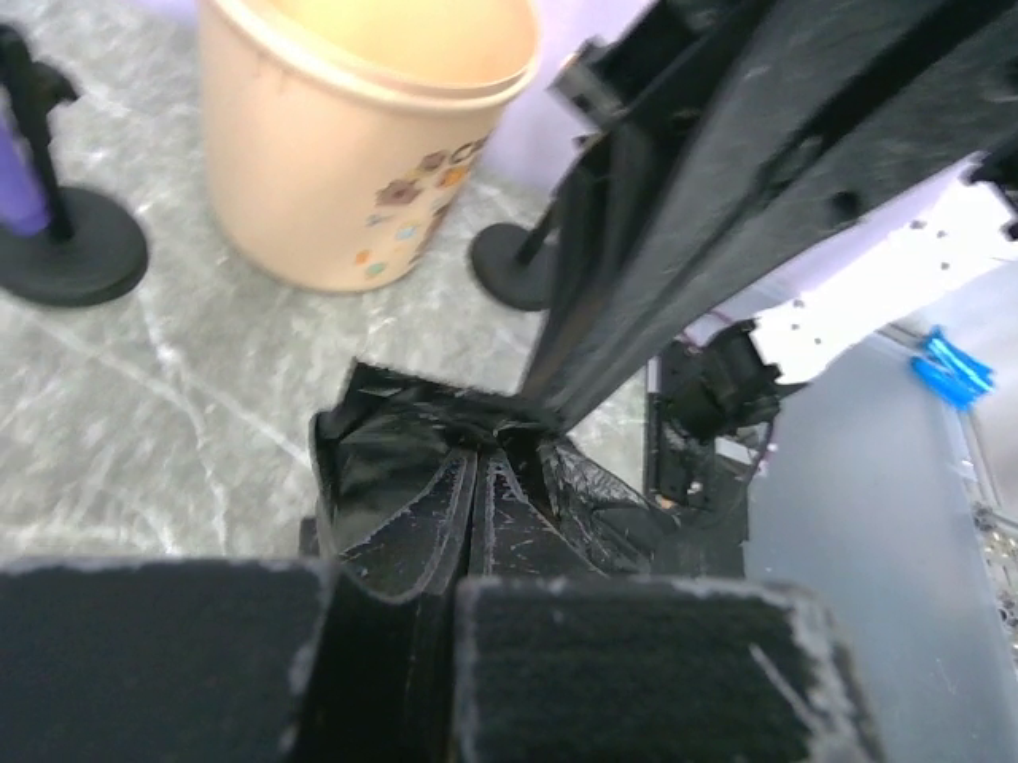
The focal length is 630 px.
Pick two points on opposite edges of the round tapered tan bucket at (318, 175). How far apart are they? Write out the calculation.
Real span ≈ 21.1 cm
Opposite edges: (205, 146), (484, 146)
Apparent span = 484 − 205 = 279 px
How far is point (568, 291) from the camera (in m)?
0.157
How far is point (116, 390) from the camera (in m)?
0.451
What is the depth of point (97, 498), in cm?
41.4
